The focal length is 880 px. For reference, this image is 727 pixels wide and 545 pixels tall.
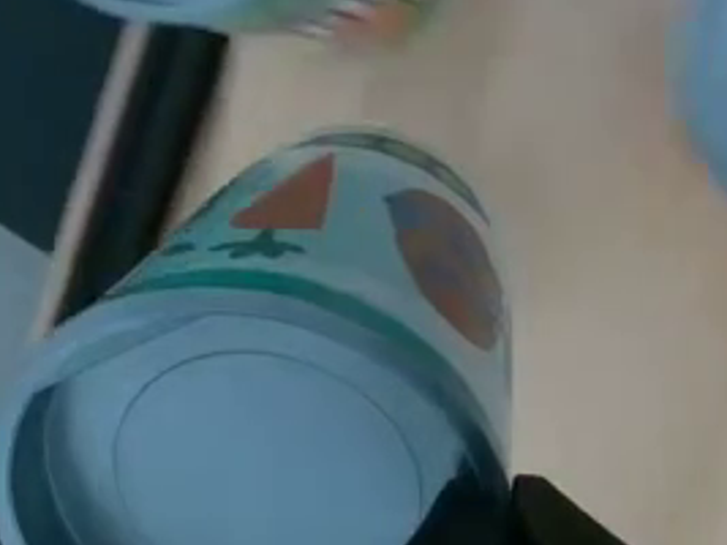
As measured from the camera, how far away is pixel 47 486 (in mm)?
119

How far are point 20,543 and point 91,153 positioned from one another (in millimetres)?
208

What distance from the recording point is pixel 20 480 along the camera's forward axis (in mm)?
114

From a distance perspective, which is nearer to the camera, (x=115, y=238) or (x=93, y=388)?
(x=93, y=388)

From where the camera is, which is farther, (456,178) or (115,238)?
(115,238)

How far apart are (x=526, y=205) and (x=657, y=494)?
0.083 metres

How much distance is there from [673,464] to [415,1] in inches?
5.17

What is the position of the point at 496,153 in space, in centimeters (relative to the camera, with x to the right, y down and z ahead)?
(3.4, -3.0, 22.7)

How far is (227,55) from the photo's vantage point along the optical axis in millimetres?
279

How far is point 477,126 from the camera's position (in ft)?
0.749

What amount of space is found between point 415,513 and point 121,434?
1.57 inches

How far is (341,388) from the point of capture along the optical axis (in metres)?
0.108

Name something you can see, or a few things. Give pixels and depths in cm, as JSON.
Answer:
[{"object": "black frame bar", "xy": [159, 153], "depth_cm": 28.9}]

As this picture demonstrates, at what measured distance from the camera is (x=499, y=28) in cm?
22.3

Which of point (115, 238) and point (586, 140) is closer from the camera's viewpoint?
point (586, 140)

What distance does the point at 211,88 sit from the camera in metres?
0.282

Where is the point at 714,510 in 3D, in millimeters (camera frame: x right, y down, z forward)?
(91, 61, 218)

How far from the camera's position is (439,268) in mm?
123
